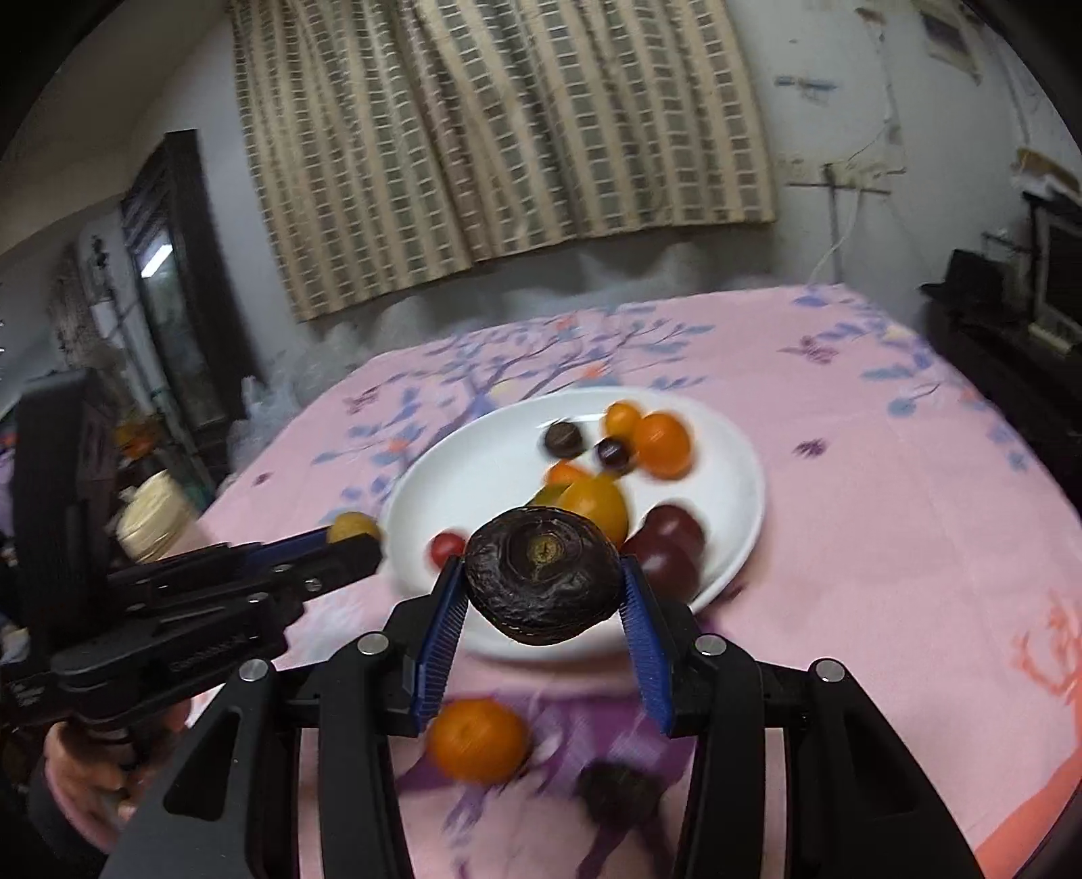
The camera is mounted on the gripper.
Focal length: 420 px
| gripper opening for the dark fruit at pixel <542, 568> | 41 mm. |
| distant one of the dark fruit at pixel <542, 568>, the red tomato at pixel <448, 544> | The red tomato. |
